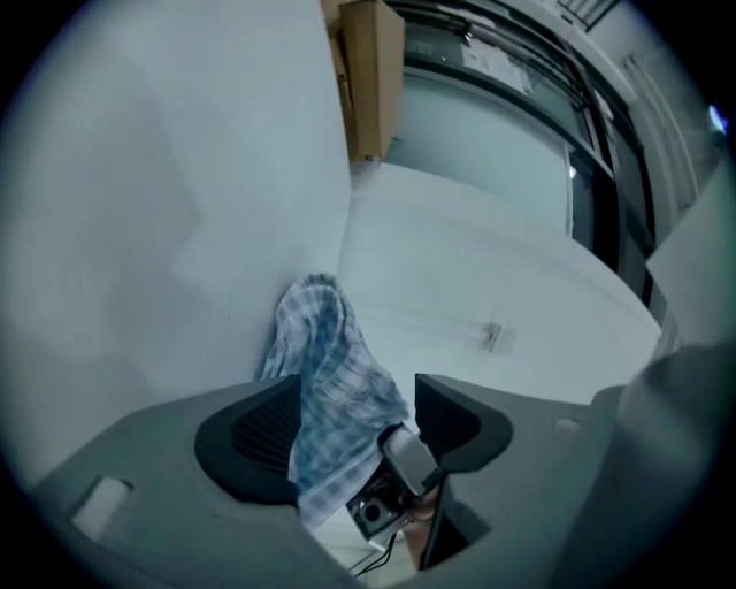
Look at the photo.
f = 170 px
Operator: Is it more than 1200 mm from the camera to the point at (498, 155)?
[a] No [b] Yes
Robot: a
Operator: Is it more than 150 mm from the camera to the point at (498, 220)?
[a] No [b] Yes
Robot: b
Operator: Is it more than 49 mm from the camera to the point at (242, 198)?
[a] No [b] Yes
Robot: b
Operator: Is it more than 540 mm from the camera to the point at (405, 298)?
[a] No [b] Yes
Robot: a
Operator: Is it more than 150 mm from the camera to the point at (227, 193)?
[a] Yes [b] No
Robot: b
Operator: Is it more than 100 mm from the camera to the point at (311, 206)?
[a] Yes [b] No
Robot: a
